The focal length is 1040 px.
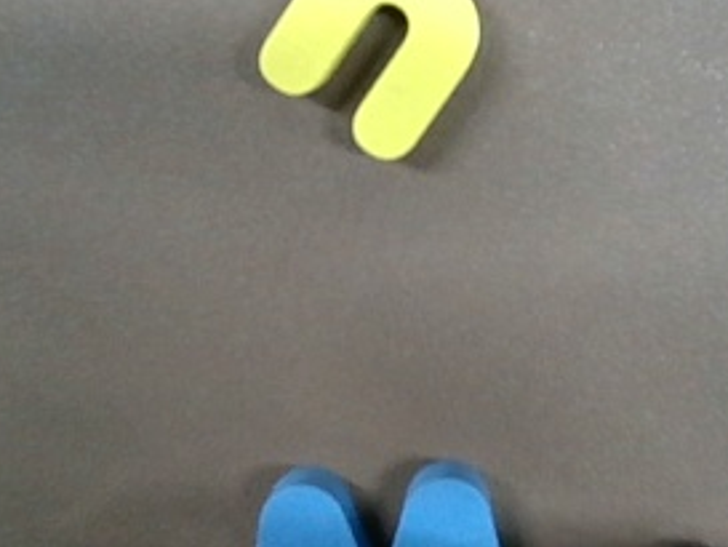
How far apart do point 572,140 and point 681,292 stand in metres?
0.026

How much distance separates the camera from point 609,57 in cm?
13.5

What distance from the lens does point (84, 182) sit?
0.474 feet

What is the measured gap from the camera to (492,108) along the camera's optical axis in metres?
0.138

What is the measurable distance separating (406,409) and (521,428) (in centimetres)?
1.6

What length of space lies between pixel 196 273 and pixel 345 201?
2.3 cm

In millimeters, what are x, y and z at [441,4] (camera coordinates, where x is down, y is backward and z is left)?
(-34, -128, -10)

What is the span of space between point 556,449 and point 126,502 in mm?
61

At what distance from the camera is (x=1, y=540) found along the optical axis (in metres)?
0.154

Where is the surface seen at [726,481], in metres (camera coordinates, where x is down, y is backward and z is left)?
(0.029, -0.143, -0.051)

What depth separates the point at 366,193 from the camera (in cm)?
14.1

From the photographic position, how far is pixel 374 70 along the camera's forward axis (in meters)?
0.138

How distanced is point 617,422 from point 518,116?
4.5 centimetres

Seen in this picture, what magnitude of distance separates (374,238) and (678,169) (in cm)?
4.2

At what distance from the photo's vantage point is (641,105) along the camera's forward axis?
0.445 ft

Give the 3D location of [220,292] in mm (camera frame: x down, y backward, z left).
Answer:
(2, -145, 20)

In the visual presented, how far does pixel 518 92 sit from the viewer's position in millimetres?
137

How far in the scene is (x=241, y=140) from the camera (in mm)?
141
